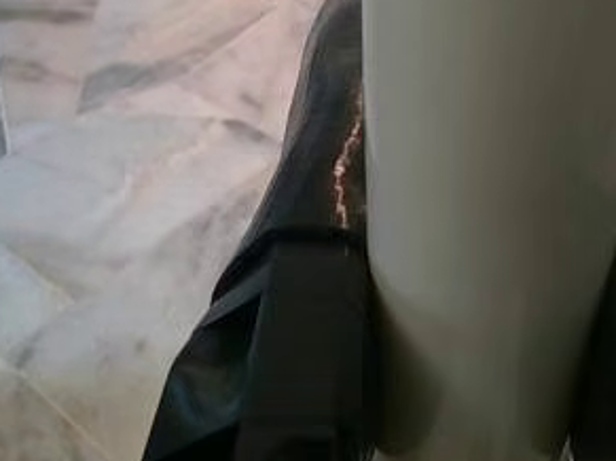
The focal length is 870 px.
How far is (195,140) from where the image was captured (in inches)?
48.28

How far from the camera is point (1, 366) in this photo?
1.000 metres

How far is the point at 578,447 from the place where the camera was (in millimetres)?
81

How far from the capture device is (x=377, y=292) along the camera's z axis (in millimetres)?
73

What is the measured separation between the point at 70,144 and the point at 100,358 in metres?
0.377

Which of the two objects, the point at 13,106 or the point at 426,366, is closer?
the point at 426,366

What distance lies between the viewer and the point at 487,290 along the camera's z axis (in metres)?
0.066

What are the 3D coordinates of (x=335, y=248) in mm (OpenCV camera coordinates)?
(2, 1, 73)

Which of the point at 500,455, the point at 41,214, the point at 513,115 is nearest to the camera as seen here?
the point at 513,115

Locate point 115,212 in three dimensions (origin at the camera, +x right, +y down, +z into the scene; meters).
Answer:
(-0.245, -0.026, 1.141)

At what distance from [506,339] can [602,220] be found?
13 millimetres

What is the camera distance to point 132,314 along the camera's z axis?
1.029m

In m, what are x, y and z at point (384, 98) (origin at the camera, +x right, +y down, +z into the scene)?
(0.005, -0.009, 0.060)

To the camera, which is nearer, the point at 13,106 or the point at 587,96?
the point at 587,96

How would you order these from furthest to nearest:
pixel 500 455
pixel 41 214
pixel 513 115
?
pixel 41 214
pixel 500 455
pixel 513 115

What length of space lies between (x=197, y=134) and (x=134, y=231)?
0.191 metres

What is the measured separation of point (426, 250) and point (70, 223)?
1.115 m

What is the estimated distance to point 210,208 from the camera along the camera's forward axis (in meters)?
1.130

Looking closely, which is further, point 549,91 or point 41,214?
point 41,214

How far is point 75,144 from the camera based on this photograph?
1.243 metres

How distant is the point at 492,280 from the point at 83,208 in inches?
44.48

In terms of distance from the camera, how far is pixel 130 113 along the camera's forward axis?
4.204 feet
